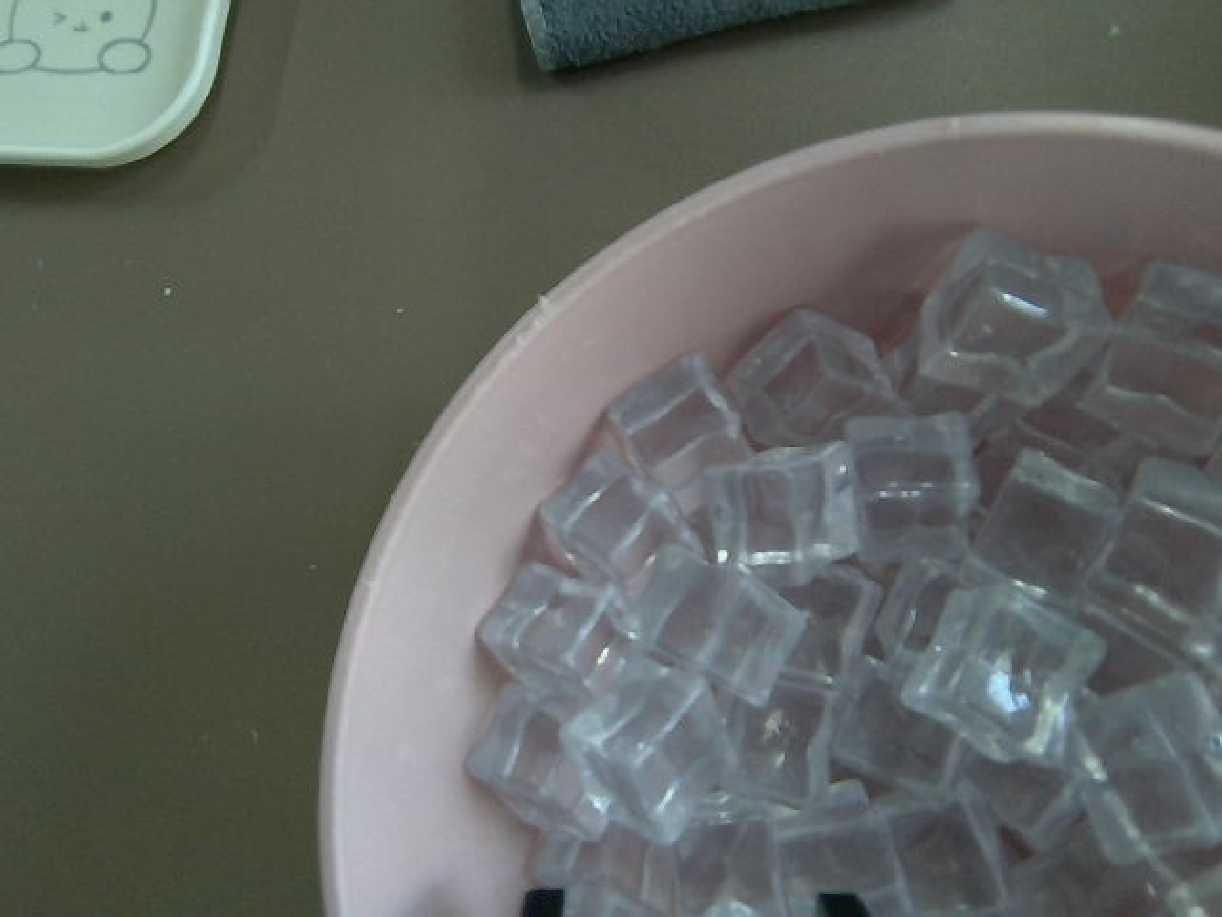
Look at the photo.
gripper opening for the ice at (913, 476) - 2.2 cm
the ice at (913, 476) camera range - 16.7 cm
